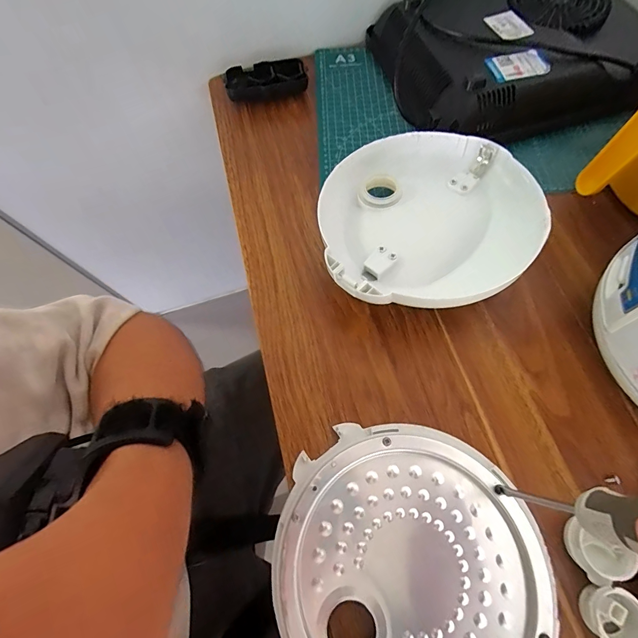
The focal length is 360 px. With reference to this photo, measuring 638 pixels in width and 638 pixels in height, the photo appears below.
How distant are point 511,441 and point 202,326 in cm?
106.4

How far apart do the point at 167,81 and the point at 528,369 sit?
0.531m

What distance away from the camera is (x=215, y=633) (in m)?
0.375

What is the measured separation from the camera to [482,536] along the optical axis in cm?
26.2

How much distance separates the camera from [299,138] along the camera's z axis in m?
0.460

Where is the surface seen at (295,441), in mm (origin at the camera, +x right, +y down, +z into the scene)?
(-20, 105, 308)

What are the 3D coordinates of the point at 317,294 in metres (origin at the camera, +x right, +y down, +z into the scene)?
(-0.002, -0.025, 0.369)

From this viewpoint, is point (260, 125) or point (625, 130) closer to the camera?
point (625, 130)

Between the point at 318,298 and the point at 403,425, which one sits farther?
the point at 318,298

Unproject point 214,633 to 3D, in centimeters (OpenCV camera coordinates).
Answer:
(-11.0, 33.0, 37.5)

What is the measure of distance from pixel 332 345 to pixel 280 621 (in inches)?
8.28

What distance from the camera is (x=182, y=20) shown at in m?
0.347

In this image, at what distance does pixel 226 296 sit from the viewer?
121.3 cm

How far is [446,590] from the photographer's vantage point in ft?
0.820

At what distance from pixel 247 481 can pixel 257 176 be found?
39.2 centimetres

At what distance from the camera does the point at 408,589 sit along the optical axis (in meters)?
0.251

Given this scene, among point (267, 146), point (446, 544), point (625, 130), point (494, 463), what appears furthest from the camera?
point (267, 146)

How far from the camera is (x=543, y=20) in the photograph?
45.6 cm

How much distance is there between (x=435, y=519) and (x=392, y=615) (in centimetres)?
6.9

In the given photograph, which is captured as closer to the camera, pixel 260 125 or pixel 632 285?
pixel 632 285

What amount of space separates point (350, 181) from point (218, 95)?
26.6 cm

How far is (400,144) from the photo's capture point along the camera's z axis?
0.384 meters

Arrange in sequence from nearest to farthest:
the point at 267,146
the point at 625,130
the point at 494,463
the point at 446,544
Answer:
the point at 446,544 < the point at 494,463 < the point at 625,130 < the point at 267,146
